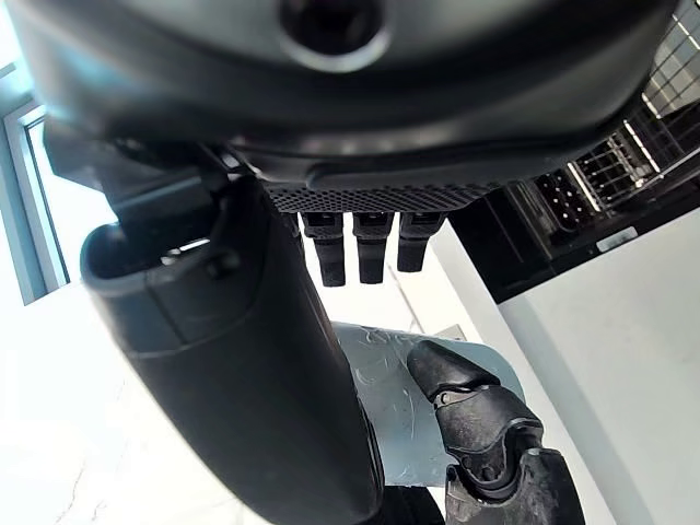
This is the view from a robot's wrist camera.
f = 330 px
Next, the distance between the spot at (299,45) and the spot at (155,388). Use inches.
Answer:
Around 2.2 in
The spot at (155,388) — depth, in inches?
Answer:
Around 2.1 in
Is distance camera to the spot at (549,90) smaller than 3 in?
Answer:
Yes
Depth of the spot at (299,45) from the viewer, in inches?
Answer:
Around 1.5 in
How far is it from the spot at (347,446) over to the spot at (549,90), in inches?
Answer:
Around 3.1 in
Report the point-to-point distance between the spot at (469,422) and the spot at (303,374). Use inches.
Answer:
Around 2.5 in
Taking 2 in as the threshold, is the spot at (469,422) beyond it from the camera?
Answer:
Yes
